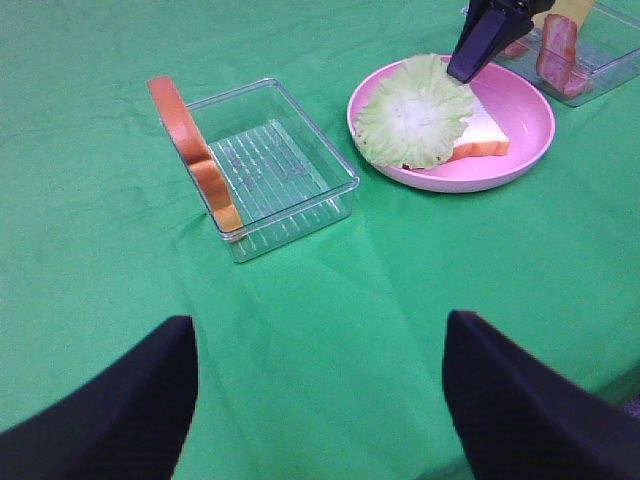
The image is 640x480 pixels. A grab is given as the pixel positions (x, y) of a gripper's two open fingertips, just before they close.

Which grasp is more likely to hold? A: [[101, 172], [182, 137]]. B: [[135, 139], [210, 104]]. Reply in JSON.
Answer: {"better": "B", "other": "finger_hits_object"}

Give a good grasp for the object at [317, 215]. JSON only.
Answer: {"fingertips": [[293, 156], [329, 133]]}

